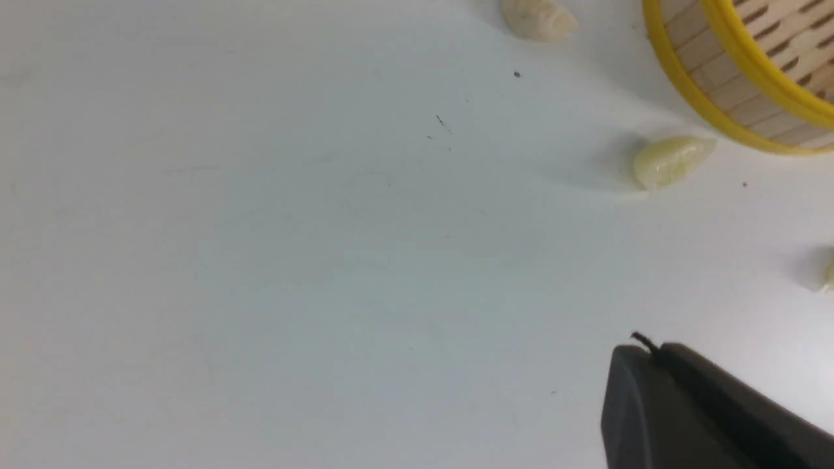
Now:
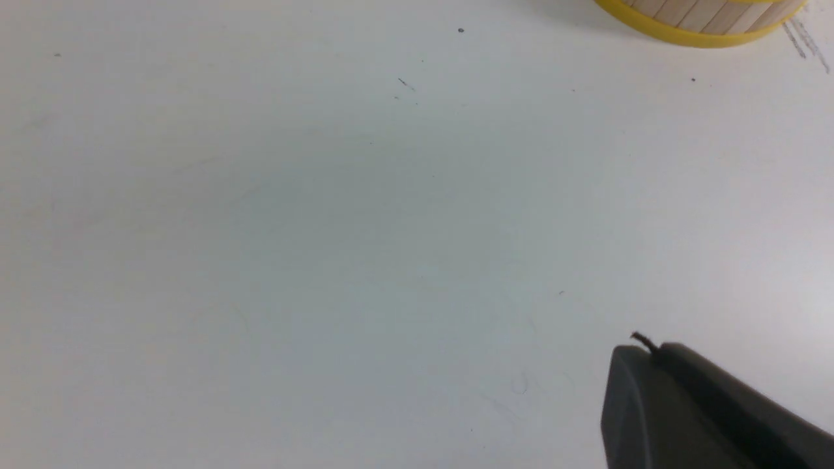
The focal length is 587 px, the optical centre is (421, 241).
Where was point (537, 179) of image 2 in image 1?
[559, 262]
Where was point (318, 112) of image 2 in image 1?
[342, 137]
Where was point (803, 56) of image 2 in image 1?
out of view
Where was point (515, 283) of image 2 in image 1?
[510, 374]
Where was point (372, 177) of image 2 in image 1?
[385, 225]
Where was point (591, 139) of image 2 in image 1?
[625, 228]
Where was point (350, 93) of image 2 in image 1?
[381, 122]
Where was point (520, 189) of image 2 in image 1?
[539, 271]
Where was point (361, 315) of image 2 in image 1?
[340, 380]
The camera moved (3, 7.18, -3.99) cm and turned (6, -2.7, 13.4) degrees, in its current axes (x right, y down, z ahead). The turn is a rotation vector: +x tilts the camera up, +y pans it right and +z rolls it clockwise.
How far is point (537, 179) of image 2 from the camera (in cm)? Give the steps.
In image 1: (559, 262)
Lens distortion: small
Corrected for the turn = (559, 262) rotated by (-6, 2.7, -13.4) degrees = (598, 287)
Parallax in y = 287 - 179 = 108 px
Pixels from centre = 287 - 241 = 46 px
Depth = (focal length * move down - pixels from centre * move ahead) / parallax = (587 * 7.18 - 46 * (-3.99)) / 108 = (4214.66 - (-183.54)) / 108 = 4398.2 / 108 = 40.7 cm
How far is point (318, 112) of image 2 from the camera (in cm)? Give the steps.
In image 1: (342, 137)
Lens distortion: small
Corrected for the turn = (342, 137) rotated by (-6, 2.7, -13.4) degrees = (356, 217)
Parallax in y = 217 - 112 = 105 px
Pixels from centre = 217 - 241 = -24 px
Depth = (focal length * move down - pixels from centre * move ahead) / parallax = (587 * 7.18 - (-24) * (-3.99)) / 105 = (4214.66 - 95.76) / 105 = 4118.9 / 105 = 39.2 cm
